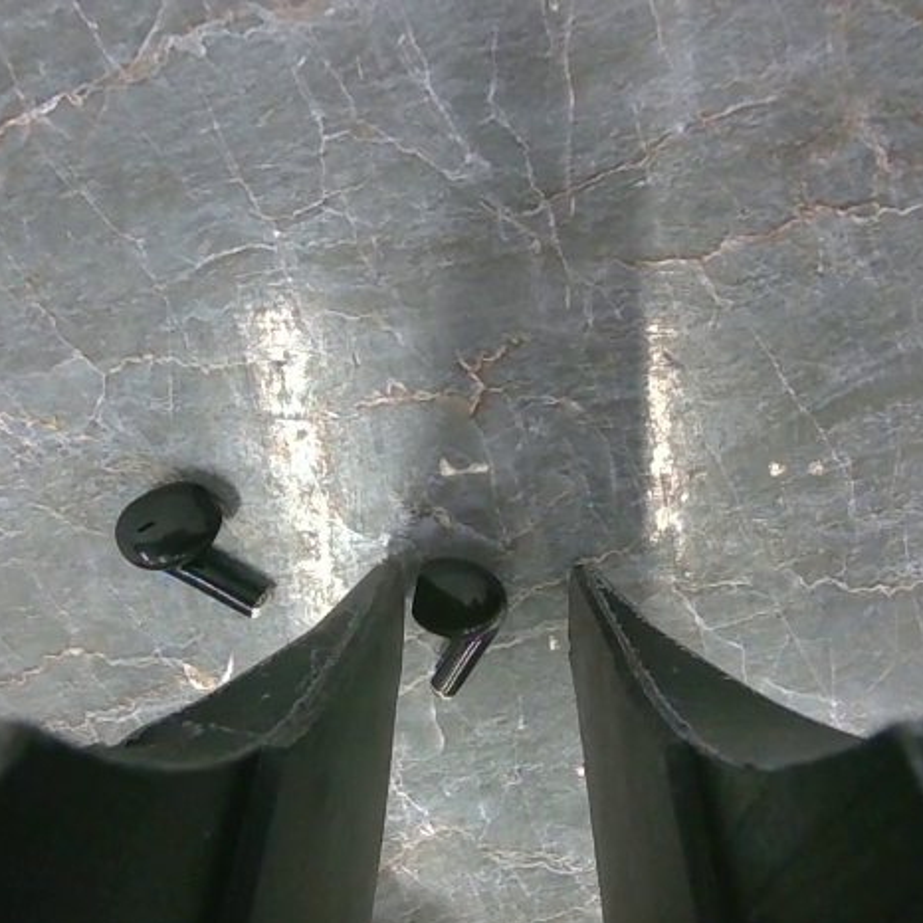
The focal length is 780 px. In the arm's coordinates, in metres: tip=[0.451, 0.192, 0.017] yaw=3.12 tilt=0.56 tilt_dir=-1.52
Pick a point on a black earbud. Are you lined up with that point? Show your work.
Black earbud: pixel (167, 529)
Going straight down, the gripper lands at: (485, 584)
Offset right in the image ≈ -0.058 m
Offset up in the image ≈ 0.014 m
Image right, in the arm's axes = (cos(yaw), sin(yaw)) = (cos(3.12), sin(3.12)) = (-1.000, 0.022)
Image up, in the arm's axes = (-sin(yaw), cos(yaw)) = (-0.022, -1.000)
Move = offset right × image right + offset up × image up = -0.058 × (-1.000, 0.022) + 0.014 × (-0.022, -1.000) = (0.058, -0.015) m
Goal = tip + move = (0.451, 0.192) + (0.058, -0.015) = (0.509, 0.177) m
Length of the move = √(0.058² + (-0.015)²) = 0.060 m
Lined up (within 0.02 m)? 0.060 ≥ 0.02, so no
